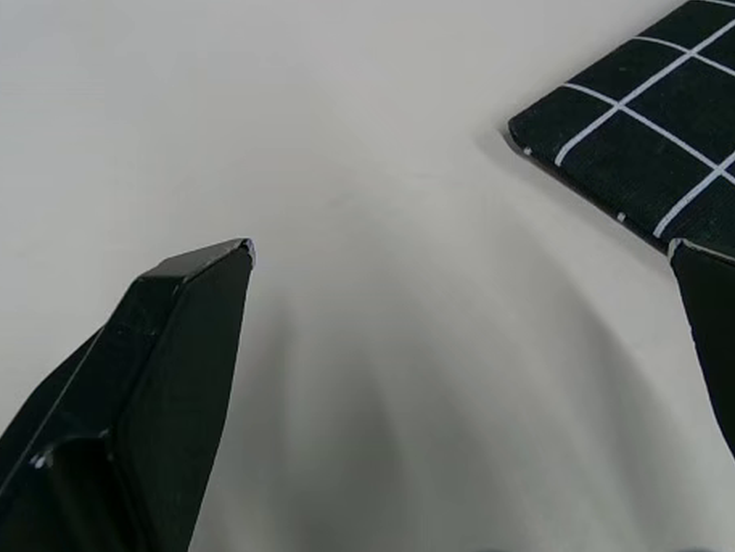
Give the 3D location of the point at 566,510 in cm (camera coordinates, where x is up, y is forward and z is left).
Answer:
(-5.2, 14.1, -4.4)

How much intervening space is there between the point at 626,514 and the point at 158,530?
0.356ft

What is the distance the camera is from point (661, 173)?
18.3cm

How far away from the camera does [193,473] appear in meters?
0.08

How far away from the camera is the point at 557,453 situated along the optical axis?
0.485ft

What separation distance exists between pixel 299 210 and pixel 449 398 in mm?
74

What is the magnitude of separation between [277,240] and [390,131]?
0.188 ft

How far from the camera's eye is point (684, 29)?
0.735 ft

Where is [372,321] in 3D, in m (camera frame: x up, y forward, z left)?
(-0.011, 0.170, -0.002)

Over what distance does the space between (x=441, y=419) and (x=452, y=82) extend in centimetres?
12.9

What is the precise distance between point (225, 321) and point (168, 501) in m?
0.03

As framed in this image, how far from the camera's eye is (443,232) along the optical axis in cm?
18.6

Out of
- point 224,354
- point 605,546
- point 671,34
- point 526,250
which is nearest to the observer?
point 224,354

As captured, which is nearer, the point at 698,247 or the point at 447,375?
the point at 698,247

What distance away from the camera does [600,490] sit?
143mm

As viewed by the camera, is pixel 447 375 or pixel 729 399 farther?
pixel 447 375

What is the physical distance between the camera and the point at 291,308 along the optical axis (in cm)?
17.3

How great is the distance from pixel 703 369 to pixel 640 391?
2.63 inches

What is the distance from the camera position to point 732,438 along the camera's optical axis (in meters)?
0.08

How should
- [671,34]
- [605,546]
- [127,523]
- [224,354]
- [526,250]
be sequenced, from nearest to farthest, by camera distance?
1. [127,523]
2. [224,354]
3. [605,546]
4. [526,250]
5. [671,34]

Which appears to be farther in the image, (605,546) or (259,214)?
(259,214)

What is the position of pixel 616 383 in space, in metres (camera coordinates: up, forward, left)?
(-0.027, 0.157, -0.063)

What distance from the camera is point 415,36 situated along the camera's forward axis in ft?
0.80
